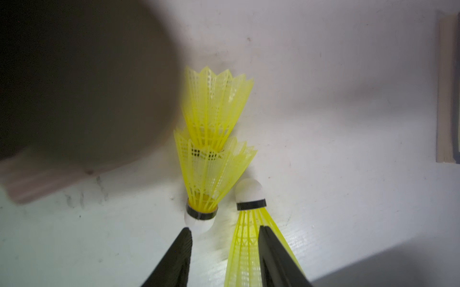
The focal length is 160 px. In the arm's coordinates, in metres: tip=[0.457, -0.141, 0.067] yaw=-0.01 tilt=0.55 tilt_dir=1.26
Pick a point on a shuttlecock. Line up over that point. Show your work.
Shuttlecock: pixel (243, 264)
Going straight down, the gripper lands at: (219, 211)
Offset right in the image ≈ 0.022 m
Offset up in the image ≈ -0.048 m
Image right, in the arm's axes = (cos(yaw), sin(yaw)) = (cos(-0.01), sin(-0.01)) = (1.000, -0.010)
Image up, in the arm's axes = (-sin(yaw), cos(yaw)) = (0.010, 1.000)
Move = offset right × image right + offset up × image up = 0.022 × (1.000, -0.010) + (-0.048) × (0.010, 1.000) = (0.022, -0.048) m
Target = tip + move = (0.457, -0.141) + (0.022, -0.048) = (0.479, -0.189) m
Distance to move = √(0.022² + (-0.048)²) = 0.053 m
Lined up already (within 0.02 m)? 0.053 ≥ 0.02, so no
